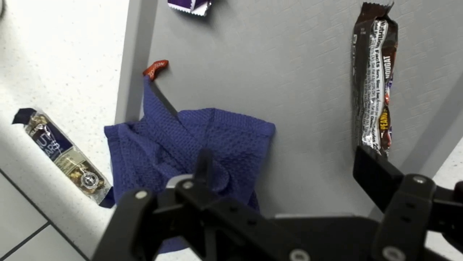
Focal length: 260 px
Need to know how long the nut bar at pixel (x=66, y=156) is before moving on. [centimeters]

I make the nut bar at pixel (x=66, y=156) about 14.4 centimetres.

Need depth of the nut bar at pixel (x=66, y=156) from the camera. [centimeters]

Roughly 32.6 centimetres from the viewpoint.

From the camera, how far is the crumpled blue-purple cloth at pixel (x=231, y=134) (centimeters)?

Somewhere near 25.6 centimetres.

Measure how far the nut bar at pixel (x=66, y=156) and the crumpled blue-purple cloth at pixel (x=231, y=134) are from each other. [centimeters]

Just about 21.8 centimetres.

